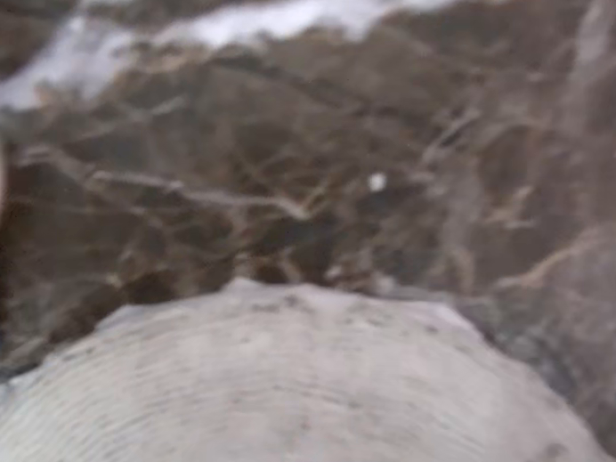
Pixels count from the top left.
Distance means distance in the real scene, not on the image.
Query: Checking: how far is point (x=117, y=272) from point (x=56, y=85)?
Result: About 2.7 cm.
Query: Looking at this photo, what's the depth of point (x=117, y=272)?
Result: Roughly 8.9 cm.
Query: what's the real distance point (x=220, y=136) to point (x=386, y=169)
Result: Around 2.5 cm.
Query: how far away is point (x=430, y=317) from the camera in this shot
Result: 9.2 cm from the camera.
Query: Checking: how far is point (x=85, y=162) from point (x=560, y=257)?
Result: I get 7.2 cm.
